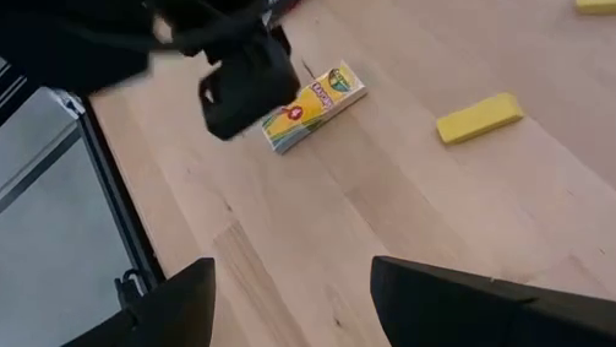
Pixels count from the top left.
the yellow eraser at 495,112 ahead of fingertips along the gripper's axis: 20.1 cm
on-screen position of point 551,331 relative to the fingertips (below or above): below
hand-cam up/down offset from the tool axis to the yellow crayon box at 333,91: up: 2.9 cm
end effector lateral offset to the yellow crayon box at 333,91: right: 5.3 cm
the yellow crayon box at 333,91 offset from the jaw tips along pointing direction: 26.9 cm
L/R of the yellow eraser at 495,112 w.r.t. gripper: right
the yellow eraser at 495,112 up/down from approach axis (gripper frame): up: 1.9 cm
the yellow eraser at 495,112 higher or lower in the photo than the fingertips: higher
